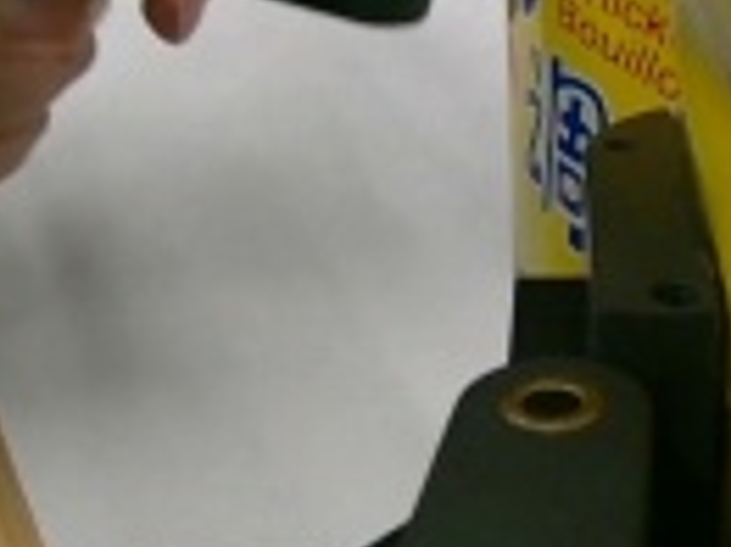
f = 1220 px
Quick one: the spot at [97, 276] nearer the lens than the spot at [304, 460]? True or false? False.
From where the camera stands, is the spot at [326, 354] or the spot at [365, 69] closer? The spot at [326, 354].
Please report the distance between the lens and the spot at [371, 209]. 34.8 cm.
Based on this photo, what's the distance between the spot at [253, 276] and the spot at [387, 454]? 7.8 cm.
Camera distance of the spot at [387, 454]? 28.3 cm.
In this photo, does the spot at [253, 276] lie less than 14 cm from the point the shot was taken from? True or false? False.
